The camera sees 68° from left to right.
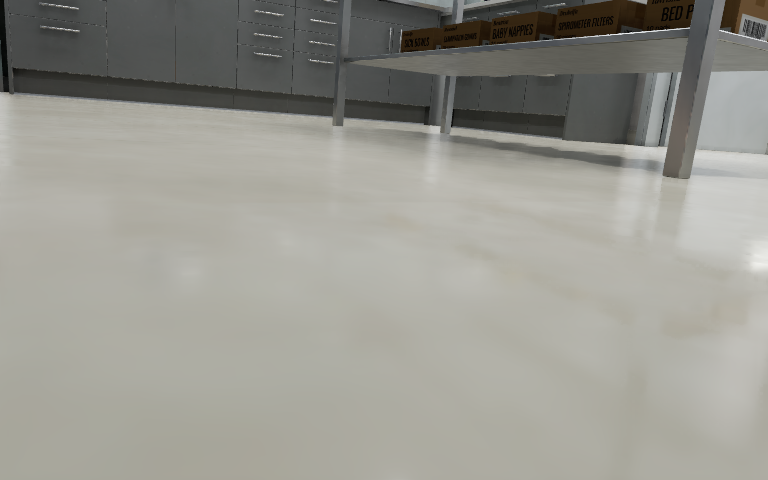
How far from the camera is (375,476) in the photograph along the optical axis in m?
0.14

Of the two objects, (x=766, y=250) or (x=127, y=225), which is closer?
(x=127, y=225)

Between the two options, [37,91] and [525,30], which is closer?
[525,30]

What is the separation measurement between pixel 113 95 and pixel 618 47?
320.9cm

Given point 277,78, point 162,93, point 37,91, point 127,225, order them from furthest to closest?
point 277,78
point 162,93
point 37,91
point 127,225

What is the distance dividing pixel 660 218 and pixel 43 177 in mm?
603

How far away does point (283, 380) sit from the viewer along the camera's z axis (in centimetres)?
18.0

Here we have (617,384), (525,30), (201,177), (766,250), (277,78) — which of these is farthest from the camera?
(277,78)

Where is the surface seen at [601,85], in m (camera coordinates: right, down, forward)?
(1.368, -0.972, 3.613)

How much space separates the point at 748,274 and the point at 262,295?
318mm

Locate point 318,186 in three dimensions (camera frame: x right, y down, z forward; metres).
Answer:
(-0.070, -0.058, 0.617)

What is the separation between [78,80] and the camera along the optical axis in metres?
3.50

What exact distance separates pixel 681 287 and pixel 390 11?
4.35m

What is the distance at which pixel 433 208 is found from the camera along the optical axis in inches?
21.13

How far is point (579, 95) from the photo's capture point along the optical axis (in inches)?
139.45

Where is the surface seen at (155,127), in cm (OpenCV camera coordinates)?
(-55.4, -27.3, 139.2)

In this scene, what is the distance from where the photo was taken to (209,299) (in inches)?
9.69

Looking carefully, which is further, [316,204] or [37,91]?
[37,91]

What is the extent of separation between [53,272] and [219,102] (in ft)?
12.84

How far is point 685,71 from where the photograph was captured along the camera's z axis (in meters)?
1.15

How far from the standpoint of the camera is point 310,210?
1.553ft

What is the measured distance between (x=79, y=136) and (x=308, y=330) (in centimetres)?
92.0

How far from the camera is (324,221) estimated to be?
43.3cm
